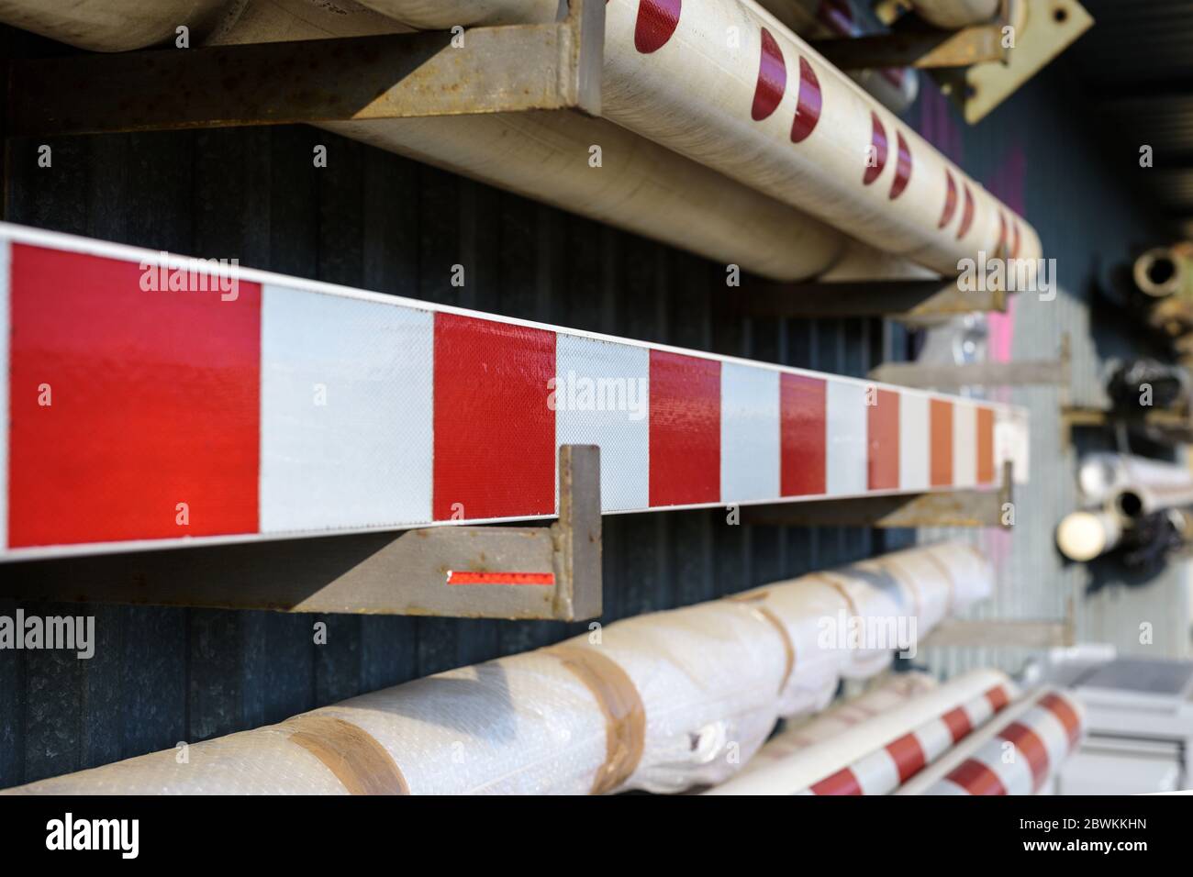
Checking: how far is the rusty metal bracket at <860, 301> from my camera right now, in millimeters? The depth is 3399 millimeters.
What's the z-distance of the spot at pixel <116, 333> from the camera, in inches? It's 62.8 inches away.
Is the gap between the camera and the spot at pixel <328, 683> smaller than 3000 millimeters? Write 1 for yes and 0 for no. 1
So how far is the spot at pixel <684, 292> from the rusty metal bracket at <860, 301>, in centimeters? approx 37.7 centimeters
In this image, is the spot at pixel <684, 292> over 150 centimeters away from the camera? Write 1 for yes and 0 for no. 1
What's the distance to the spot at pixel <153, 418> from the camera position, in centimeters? Around 162.0 centimeters.
